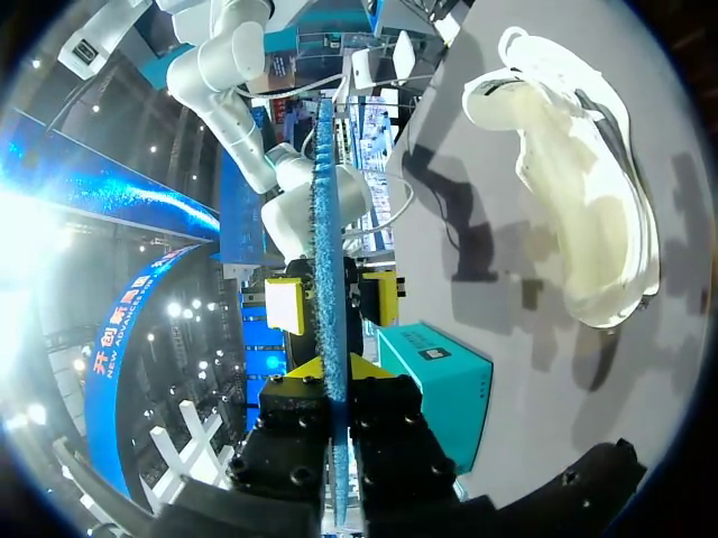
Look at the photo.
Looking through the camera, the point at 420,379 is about 34 cm away.
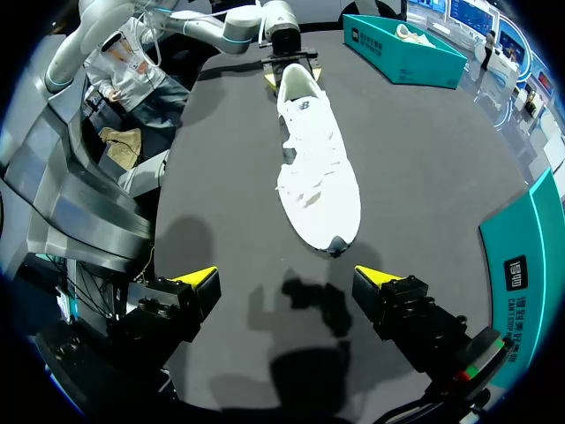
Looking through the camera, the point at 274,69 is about 36 cm away.
